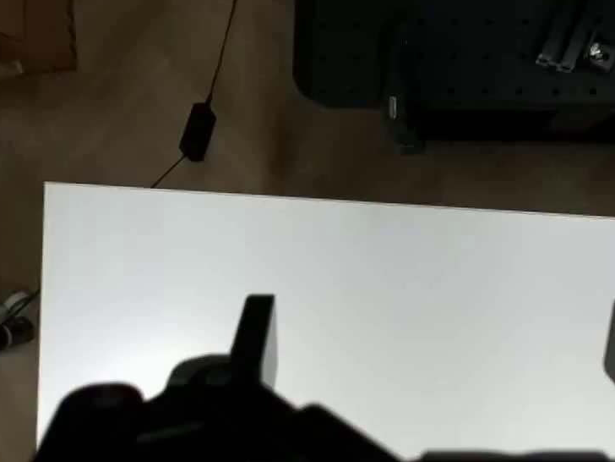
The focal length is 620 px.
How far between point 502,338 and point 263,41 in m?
1.02

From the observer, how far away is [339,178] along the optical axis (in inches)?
53.92

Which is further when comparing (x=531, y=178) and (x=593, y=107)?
(x=531, y=178)

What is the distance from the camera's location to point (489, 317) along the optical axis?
23.16 inches

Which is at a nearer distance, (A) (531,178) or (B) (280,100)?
(A) (531,178)

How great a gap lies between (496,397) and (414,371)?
0.08 metres

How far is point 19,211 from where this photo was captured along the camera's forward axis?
1.61m

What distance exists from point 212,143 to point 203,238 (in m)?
0.82

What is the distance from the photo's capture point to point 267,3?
140.8cm

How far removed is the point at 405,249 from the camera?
0.60 m

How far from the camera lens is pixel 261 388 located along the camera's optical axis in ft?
0.38

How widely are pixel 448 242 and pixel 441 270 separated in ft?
0.09

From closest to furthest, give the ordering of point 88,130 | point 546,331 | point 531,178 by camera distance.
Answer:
1. point 546,331
2. point 531,178
3. point 88,130

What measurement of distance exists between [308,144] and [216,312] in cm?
78.8

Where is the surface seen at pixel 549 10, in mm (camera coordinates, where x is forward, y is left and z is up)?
(533, -209, 190)

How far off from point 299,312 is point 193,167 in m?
0.90

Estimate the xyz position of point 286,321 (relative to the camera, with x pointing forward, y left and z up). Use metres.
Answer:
(0.637, 0.021, -0.094)

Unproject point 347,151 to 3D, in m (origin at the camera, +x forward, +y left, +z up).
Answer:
(1.363, -0.089, 0.173)

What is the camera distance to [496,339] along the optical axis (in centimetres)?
58.7

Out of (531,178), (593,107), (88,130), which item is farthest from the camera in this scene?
(88,130)

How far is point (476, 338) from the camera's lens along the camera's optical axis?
0.59 m

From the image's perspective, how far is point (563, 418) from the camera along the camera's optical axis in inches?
22.69

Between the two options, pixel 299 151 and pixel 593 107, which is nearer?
pixel 593 107
